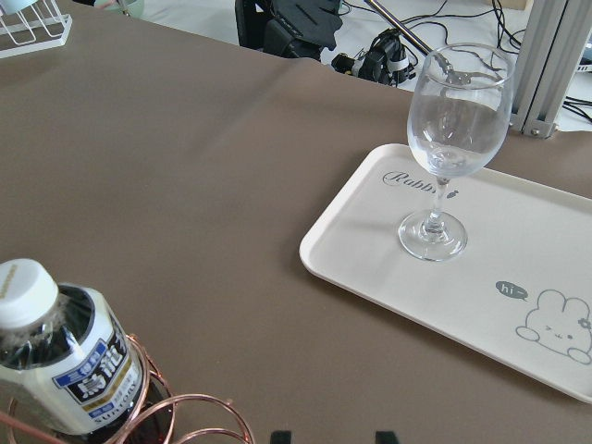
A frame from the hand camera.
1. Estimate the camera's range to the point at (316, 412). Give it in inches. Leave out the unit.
13.9
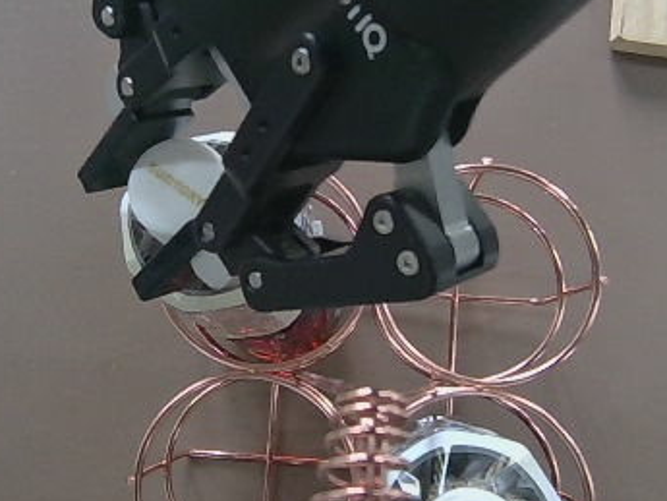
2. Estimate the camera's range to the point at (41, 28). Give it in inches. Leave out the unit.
19.0
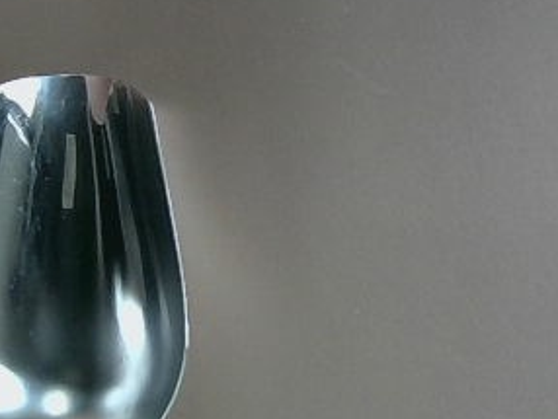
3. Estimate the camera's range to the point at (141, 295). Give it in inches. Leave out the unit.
12.7
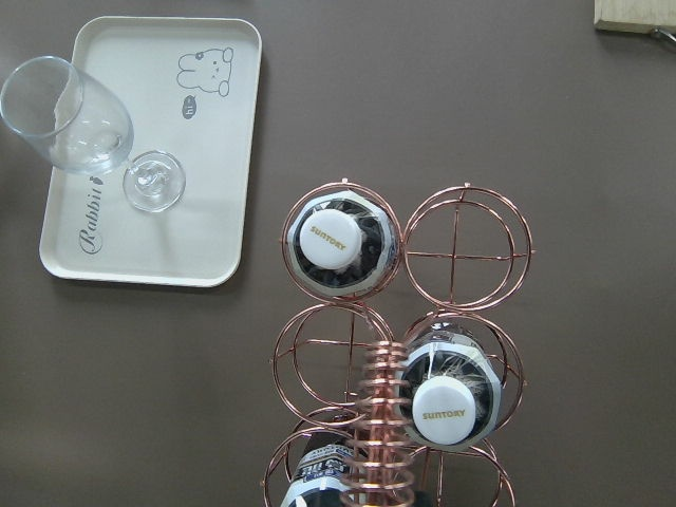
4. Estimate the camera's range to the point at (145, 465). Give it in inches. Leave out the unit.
19.7
